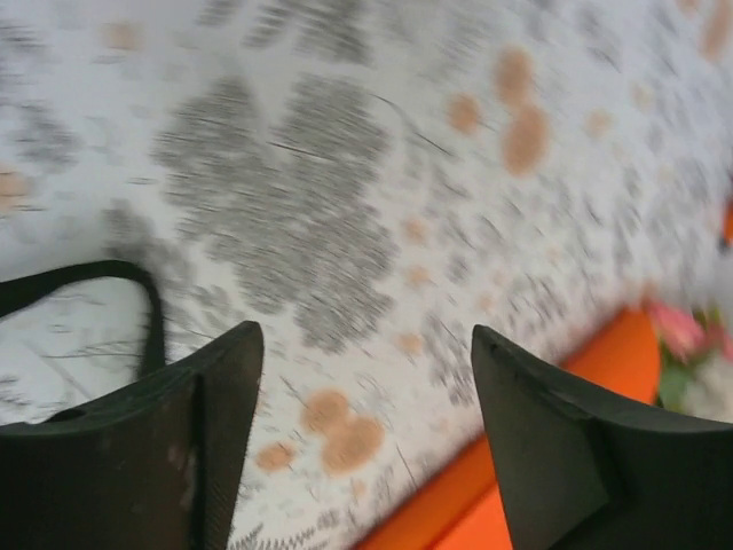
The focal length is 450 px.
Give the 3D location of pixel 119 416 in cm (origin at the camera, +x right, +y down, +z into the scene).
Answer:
(-4.0, 2.3, 7.4)

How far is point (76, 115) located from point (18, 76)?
0.02m

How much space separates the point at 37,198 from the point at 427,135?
0.571 feet

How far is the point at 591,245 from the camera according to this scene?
1.160 feet

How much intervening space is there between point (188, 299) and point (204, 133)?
0.237ft

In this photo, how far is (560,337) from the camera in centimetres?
38.1

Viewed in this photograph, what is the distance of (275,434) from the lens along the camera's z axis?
256mm

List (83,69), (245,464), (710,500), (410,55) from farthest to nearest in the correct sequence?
(245,464) > (410,55) > (83,69) > (710,500)

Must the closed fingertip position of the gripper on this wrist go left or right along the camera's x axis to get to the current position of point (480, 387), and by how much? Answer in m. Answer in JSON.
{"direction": "right", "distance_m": 0.035}

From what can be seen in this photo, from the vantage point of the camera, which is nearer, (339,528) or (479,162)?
(479,162)

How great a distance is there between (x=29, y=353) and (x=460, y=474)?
29.4 centimetres

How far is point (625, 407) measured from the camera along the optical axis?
0.08 meters

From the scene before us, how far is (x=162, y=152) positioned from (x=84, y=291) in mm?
63

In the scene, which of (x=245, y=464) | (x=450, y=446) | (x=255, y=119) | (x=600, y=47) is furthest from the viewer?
(x=450, y=446)

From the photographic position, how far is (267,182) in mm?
199

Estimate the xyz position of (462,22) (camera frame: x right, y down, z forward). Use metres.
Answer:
(0.049, -0.125, 0.219)

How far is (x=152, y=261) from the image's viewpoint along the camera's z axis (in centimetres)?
18.6

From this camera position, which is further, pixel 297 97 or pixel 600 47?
pixel 600 47

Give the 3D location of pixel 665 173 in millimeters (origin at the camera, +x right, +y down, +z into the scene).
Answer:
(254, -85, 371)

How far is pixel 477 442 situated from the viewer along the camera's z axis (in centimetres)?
36.4

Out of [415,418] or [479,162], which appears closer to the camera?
[479,162]

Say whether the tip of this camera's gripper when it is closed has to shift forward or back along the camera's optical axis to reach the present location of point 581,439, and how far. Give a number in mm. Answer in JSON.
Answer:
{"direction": "back", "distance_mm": 77}

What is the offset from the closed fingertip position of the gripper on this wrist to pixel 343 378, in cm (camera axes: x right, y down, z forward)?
(-1.3, 4.2, 11.8)

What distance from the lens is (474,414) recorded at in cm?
35.7

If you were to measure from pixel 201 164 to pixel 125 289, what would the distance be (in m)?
0.06

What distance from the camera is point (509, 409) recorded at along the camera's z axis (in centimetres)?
10.8

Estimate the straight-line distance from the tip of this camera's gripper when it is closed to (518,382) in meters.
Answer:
0.06
